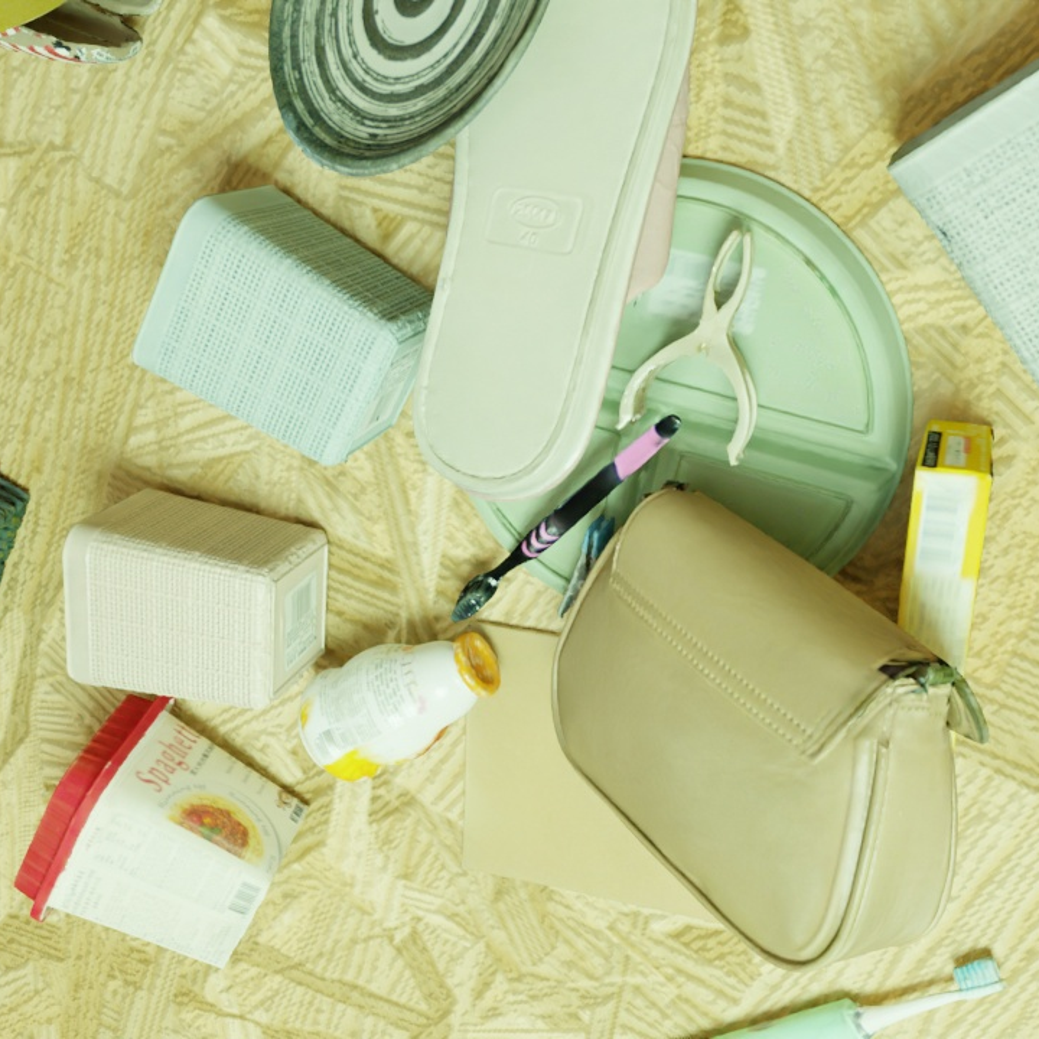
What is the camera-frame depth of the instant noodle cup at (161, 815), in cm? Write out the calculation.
Opposite edges: (143, 698), (33, 917)
Real size across the view ≈ 13.9 cm
Size in the image = √((143 − 33)² + (917 − 698)²) = 245 px
Focal length ≈ 1320 px
Depth = focal length × real size ÷ size in the image = 1320 × 13.9 ÷ 245 = 74.9 cm
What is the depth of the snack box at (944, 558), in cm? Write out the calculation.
Opposite edges: (971, 422), (940, 658)
Real size across the view ≈ 10.4 cm
Size in the image = √((971 − 940)² + (658 − 422)²) = 238 px
Depth = focal length × real size ÷ size in the image = 1320 × 10.4 ÷ 238 = 57.7 cm
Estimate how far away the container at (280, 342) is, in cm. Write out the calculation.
Opposite edges: (166, 256), (411, 389)
Real size across the view ≈ 13.4 cm
Size in the image = √((411 − 166)² + (389 − 256)²) = 279 px
Depth = focal length × real size ÷ size in the image = 1320 × 13.4 ÷ 279 = 63.4 cm
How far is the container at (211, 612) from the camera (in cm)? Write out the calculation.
Opposite edges: (63, 594), (325, 594)
Real size across the view ≈ 13.9 cm
Size in the image = 325 − 63 = 262 px
Depth = focal length × real size ÷ size in the image = 1320 × 13.9 ÷ 262 = 70.0 cm
